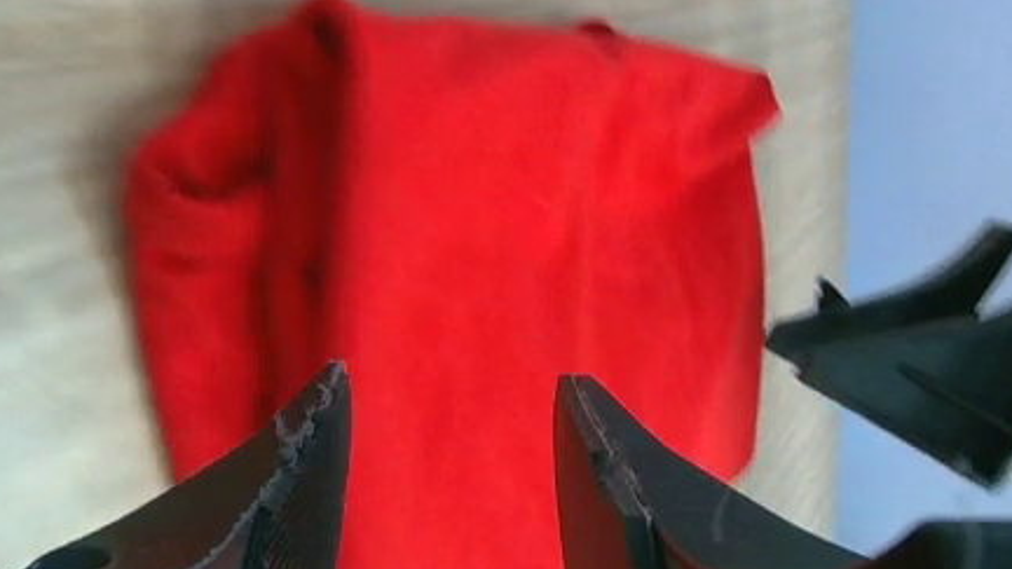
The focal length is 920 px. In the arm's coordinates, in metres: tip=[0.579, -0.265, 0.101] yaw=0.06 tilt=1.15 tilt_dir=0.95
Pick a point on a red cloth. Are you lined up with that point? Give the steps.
Red cloth: pixel (479, 211)
Going straight down, the gripper lands at: (164, 332)
Offset right in the image ≈ 0.076 m
Offset up in the image ≈ 0.024 m
Image right, in the arm's axes = (cos(yaw), sin(yaw)) = (cos(0.06), sin(0.06)) = (0.998, 0.060)
Image up, in the arm's axes = (-sin(yaw), cos(yaw)) = (-0.060, 0.998)
Move = offset right * image right + offset up * image up = 0.076 * (0.998, 0.060) + 0.024 * (-0.060, 0.998) = (0.074, 0.029) m
Goal = tip + move = (0.579, -0.265) + (0.074, 0.029) = (0.653, -0.236) m
Distance to move = sqrt(0.074^2 + 0.029^2) = 0.079 m
Lined up (within 0.02 m)? 0.079 >= 0.02, so no
